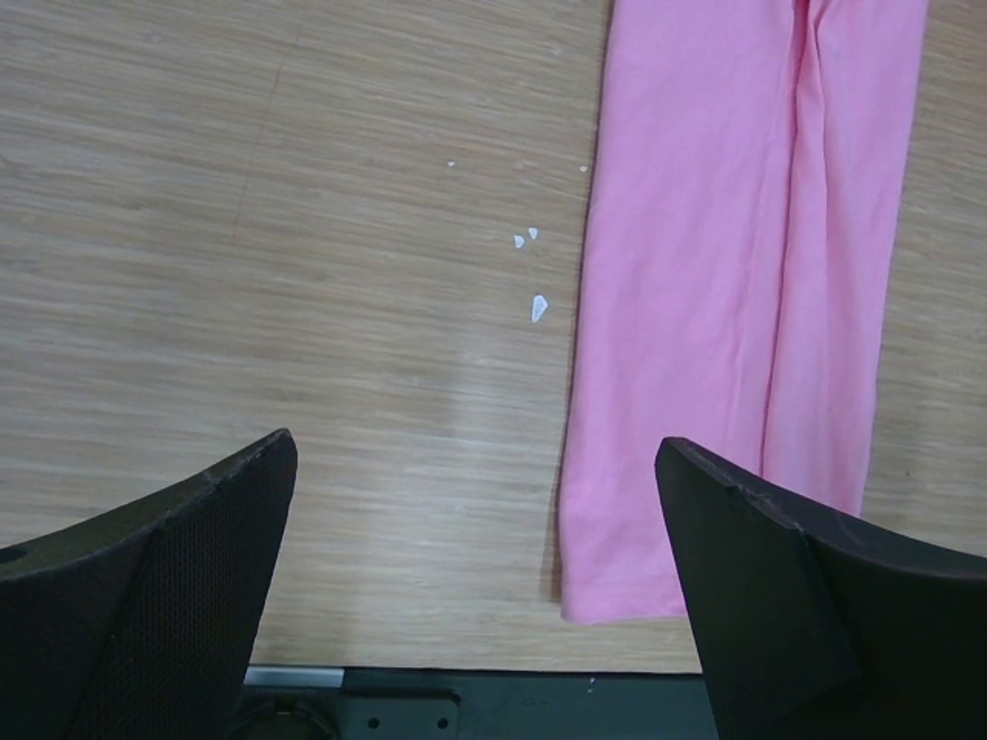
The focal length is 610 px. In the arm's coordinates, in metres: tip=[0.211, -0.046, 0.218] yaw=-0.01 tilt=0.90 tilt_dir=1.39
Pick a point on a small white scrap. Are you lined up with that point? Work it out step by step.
Small white scrap: pixel (540, 304)
Spot straight below the gripper: (410, 408)
Error right in the image ≈ 0.077 m
Error up in the image ≈ 0.062 m
Image right, in the arm's axes = (cos(yaw), sin(yaw)) = (cos(-0.01), sin(-0.01)) = (1.000, -0.010)
Image up, in the arm's axes = (-sin(yaw), cos(yaw)) = (0.010, 1.000)
Move = error right × image right + error up × image up = 0.077 × (1.000, -0.010) + 0.062 × (0.010, 1.000) = (0.078, 0.061) m
Goal = tip + move = (0.211, -0.046) + (0.078, 0.061) = (0.289, 0.015) m
Length of the move = √(0.078² + 0.061²) = 0.099 m
Lined up (within 0.02 m)? 0.099 ≥ 0.02, so no
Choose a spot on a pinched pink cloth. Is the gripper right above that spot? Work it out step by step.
Pinched pink cloth: pixel (756, 124)
Spot straight below the gripper: (410, 408)
Error right in the image ≈ 0.222 m
Error up in the image ≈ 0.183 m
Image right, in the arm's axes = (cos(yaw), sin(yaw)) = (cos(-0.01), sin(-0.01)) = (1.000, -0.010)
Image up, in the arm's axes = (-sin(yaw), cos(yaw)) = (0.010, 1.000)
Move = error right × image right + error up × image up = 0.222 × (1.000, -0.010) + 0.183 × (0.010, 1.000) = (0.224, 0.181) m
Goal = tip + move = (0.211, -0.046) + (0.224, 0.181) = (0.435, 0.135) m
Length of the move = √(0.224² + 0.181²) = 0.288 m
Lined up (within 0.02 m)? 0.288 ≥ 0.02, so no
